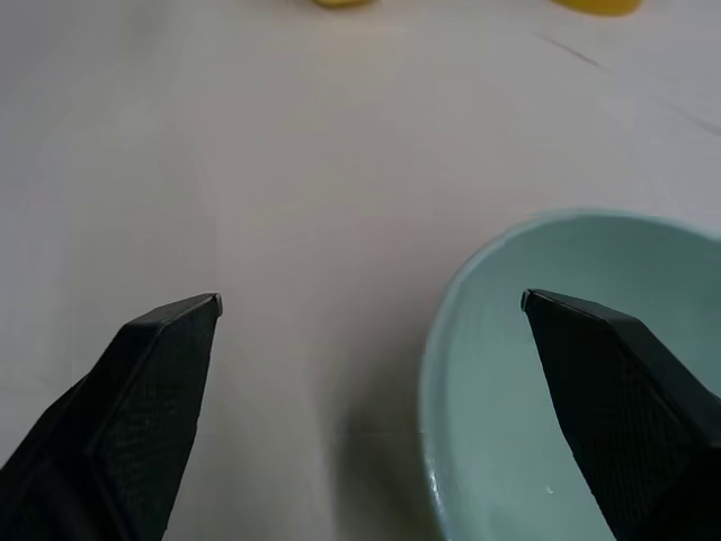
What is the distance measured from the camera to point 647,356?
6.6 centimetres

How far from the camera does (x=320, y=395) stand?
0.154 meters

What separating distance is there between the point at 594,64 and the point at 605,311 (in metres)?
0.302

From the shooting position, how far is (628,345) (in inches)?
2.67

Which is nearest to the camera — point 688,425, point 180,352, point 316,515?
point 688,425

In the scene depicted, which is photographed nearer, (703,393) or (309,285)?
(703,393)

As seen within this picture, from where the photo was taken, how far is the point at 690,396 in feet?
0.197

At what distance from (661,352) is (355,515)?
10.2 centimetres

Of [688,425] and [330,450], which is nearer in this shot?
[688,425]

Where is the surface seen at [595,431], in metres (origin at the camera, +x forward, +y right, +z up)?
(0.074, 0.041, -0.027)

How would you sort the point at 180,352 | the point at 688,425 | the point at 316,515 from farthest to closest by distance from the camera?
the point at 316,515
the point at 180,352
the point at 688,425

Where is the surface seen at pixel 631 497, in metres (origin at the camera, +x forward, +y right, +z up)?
(0.065, 0.041, -0.034)

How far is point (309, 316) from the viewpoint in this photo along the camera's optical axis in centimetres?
17.3

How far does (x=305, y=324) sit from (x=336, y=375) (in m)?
0.024

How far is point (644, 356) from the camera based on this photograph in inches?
2.58

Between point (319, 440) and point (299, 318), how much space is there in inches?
1.83

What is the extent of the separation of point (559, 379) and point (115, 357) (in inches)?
3.15

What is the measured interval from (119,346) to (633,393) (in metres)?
0.078

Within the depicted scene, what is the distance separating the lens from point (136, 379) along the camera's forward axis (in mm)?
64

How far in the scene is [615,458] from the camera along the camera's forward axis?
0.225 ft

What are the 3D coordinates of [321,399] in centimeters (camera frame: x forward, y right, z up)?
(15.3, -1.1, -4.5)

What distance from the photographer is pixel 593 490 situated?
75mm
